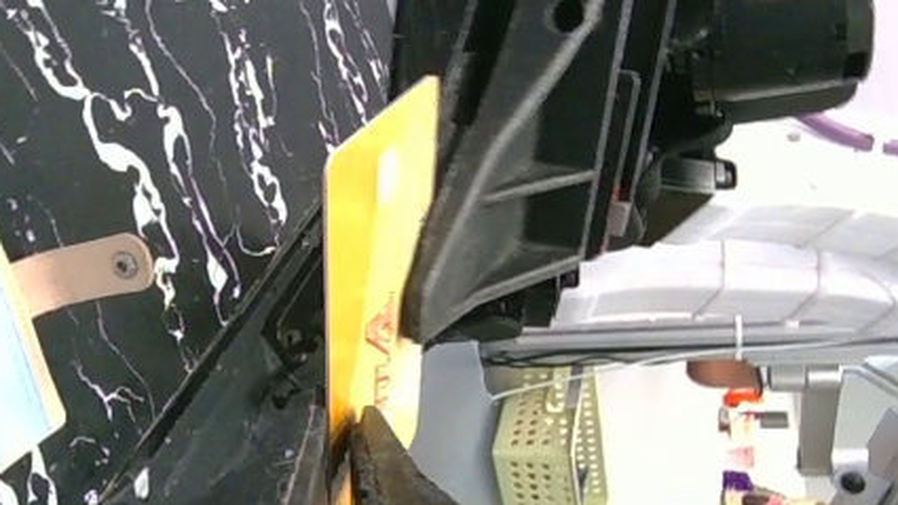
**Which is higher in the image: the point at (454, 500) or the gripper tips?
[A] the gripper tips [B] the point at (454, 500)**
A

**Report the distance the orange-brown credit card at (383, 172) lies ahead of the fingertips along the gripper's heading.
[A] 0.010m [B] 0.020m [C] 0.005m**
B

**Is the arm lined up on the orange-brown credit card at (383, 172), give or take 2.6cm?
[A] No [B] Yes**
A

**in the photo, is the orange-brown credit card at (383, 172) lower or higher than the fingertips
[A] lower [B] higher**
B

